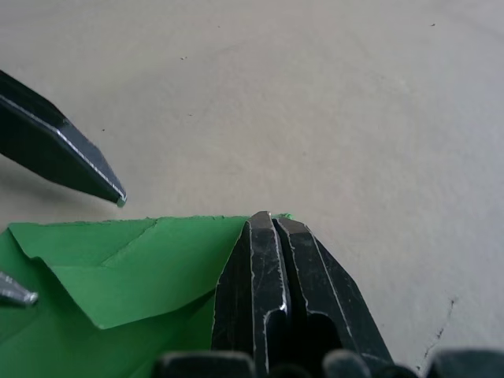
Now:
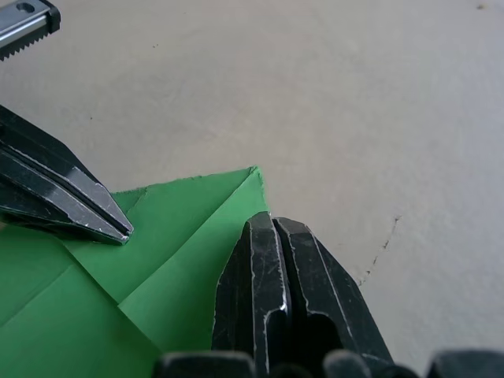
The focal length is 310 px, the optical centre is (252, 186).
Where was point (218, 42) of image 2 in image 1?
[250, 59]
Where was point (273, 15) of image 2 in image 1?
[313, 37]
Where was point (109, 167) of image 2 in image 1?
hidden
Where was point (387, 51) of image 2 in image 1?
[440, 93]
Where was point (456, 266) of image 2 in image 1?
out of view
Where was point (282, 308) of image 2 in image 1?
on the gripper
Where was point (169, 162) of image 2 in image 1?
[186, 195]
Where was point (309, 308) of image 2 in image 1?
on the gripper
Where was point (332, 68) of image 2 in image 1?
[378, 106]
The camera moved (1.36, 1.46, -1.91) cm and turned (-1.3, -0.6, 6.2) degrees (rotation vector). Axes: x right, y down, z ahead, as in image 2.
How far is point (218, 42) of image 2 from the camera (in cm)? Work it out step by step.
In image 1: (250, 59)
Lens distortion: small
Without the rotation = (250, 59) rotated by (1.3, 0.6, -6.2) degrees = (239, 52)
Shift in x = 239 - 218 = 21 px
Pixels from centre = 239 - 252 = -13 px
Depth = (focal length × move right - pixels from centre × move ahead) / shift = (310 × 1.36 - (-13) × (-1.91)) / 21 = (421.6 - 24.83) / 21 = 396.77 / 21 = 18.9 cm
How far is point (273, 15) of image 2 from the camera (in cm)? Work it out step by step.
In image 1: (313, 37)
Lens distortion: small
Without the rotation = (313, 37) rotated by (1.3, 0.6, -6.2) degrees = (300, 22)
Shift in x = 300 - 273 = 27 px
Pixels from centre = 300 - 252 = 48 px
Depth = (focal length × move right - pixels from centre × move ahead) / shift = (310 × 1.36 - 48 × (-1.91)) / 27 = (421.6 - (-91.68)) / 27 = 513.28 / 27 = 19.0 cm
